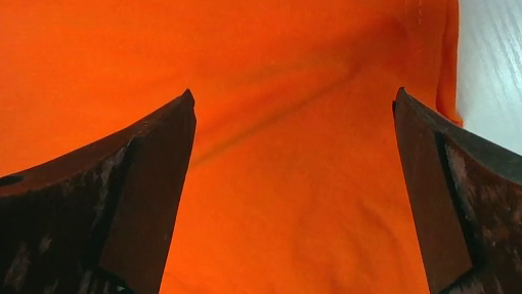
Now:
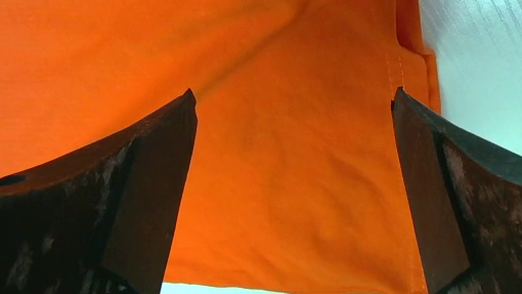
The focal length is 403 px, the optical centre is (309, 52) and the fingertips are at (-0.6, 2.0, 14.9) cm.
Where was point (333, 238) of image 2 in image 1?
[349, 283]
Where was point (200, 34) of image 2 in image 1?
[264, 79]
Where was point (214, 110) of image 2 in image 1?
[261, 147]
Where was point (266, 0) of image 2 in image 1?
[327, 59]
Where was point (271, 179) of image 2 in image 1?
[301, 219]
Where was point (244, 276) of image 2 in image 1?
out of view
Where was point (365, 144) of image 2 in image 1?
[392, 195]
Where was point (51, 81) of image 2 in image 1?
[121, 102]
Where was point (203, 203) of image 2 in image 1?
[231, 234]
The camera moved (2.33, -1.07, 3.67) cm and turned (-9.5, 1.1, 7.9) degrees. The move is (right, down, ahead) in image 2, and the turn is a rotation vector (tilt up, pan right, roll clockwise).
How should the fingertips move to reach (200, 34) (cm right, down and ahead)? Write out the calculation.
Same point in image 1: (264, 79)
Lens distortion: small
Without the rotation = (264, 79) rotated by (9.5, -1.1, -7.9) degrees = (256, 19)
Parallax in x = 256 - 200 = 56 px
Pixels from centre = 256 - 309 = -53 px
Depth = (focal length * move right - pixels from centre * move ahead) / parallax = (403 * 2.33 - (-53) * 3.67) / 56 = (938.99 - (-194.51)) / 56 = 1133.5 / 56 = 20.2 cm
Right of the camera = (x - centre x) * depth / focal length = (200 - 309) * 20.2 / 403 = -5.5 cm
Down from the camera = (y - centre y) * depth / focal length = (34 - 52) * 20.2 / 403 = -0.9 cm
From the fingertips = (right, down, depth) - fingertips = (-5.5, -0.9, 20.2) - (-0.6, 2.0, 14.9) = (-4.9, -2.9, 5.3) cm
Would closing now pinch that exact spot? no
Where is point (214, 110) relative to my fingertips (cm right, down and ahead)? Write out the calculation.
Same point in image 1: (261, 147)
Lens distortion: small
Without the rotation = (261, 147) rotated by (9.5, -1.1, -7.9) degrees = (263, 85)
Parallax in x = 263 - 214 = 49 px
Pixels from centre = 263 - 309 = -46 px
Depth = (focal length * move right - pixels from centre * move ahead) / parallax = (403 * 2.33 - (-46) * 3.67) / 49 = (938.99 - (-168.82)) / 49 = 1107.81 / 49 = 22.6 cm
Right of the camera = (x - centre x) * depth / focal length = (214 - 309) * 22.6 / 403 = -5.3 cm
Down from the camera = (y - centre y) * depth / focal length = (110 - 52) * 22.6 / 403 = 3.3 cm
From the fingertips = (right, down, depth) - fingertips = (-5.3, 3.3, 22.6) - (-0.6, 2.0, 14.9) = (-4.7, 1.3, 7.7) cm
Would closing now pinch that exact spot? no
